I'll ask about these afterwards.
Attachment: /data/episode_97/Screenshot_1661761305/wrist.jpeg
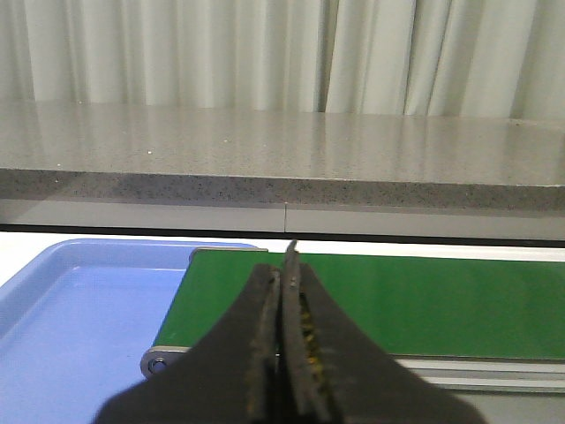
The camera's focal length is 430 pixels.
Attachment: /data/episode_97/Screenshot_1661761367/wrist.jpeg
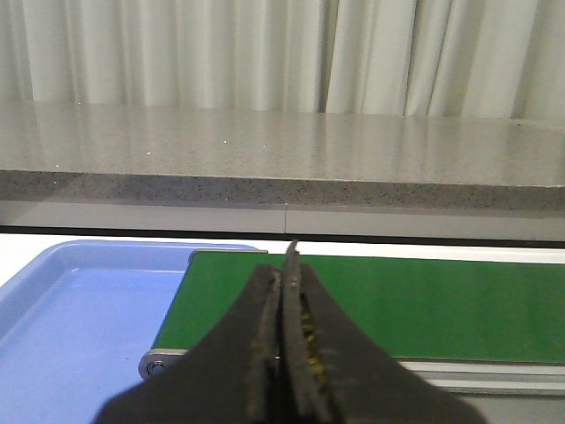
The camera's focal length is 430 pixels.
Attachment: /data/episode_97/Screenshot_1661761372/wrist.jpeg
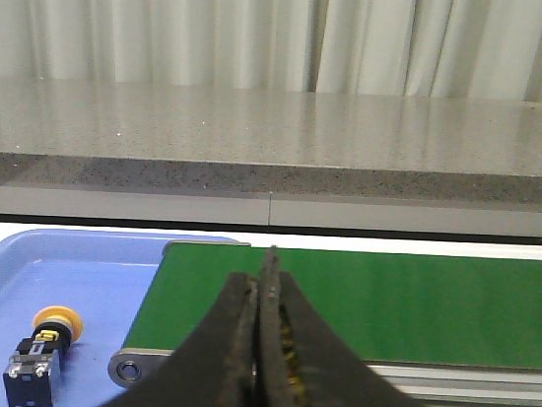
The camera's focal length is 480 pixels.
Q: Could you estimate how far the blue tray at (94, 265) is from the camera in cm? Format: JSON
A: {"answer_cm": 53.1}
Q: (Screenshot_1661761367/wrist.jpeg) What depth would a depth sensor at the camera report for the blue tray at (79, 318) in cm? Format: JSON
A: {"answer_cm": 44.5}
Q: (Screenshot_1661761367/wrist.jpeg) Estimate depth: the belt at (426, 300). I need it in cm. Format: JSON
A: {"answer_cm": 38.0}
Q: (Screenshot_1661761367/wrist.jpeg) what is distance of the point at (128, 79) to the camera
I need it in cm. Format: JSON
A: {"answer_cm": 118.3}
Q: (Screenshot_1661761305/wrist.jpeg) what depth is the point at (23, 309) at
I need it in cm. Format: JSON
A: {"answer_cm": 43.8}
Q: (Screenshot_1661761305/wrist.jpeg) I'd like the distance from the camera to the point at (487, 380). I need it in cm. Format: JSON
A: {"answer_cm": 30.9}
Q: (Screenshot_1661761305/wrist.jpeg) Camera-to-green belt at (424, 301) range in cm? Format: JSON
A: {"answer_cm": 37.3}
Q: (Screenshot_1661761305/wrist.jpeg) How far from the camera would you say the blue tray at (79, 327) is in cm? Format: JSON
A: {"answer_cm": 42.3}
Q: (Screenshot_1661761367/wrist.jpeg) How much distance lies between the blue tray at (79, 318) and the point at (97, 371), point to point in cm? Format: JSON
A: {"answer_cm": 8.6}
